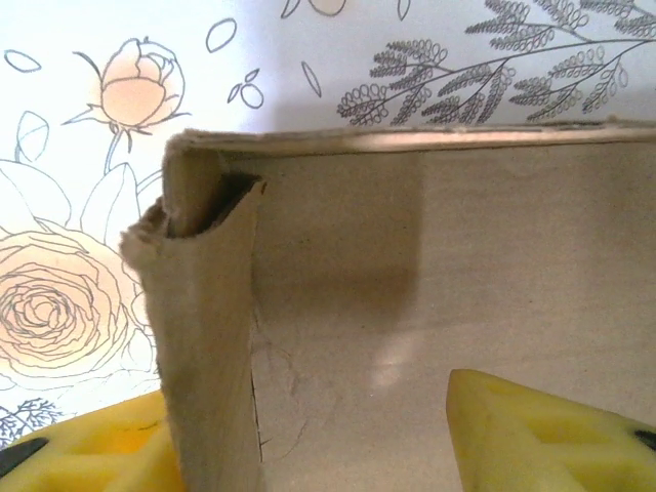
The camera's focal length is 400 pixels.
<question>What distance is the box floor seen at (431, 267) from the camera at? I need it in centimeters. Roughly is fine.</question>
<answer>11 centimeters</answer>
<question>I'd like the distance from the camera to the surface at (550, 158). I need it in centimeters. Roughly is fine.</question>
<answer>11 centimeters</answer>
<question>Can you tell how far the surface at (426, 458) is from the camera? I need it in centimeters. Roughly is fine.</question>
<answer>13 centimeters</answer>
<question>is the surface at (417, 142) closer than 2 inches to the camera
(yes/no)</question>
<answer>no</answer>
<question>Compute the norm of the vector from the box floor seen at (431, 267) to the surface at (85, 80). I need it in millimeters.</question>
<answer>93 millimeters</answer>
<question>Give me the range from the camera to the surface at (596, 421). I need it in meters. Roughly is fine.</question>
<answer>0.07 meters</answer>
